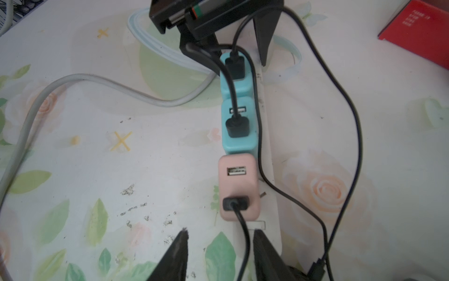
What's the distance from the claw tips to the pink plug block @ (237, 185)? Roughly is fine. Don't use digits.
three centimetres
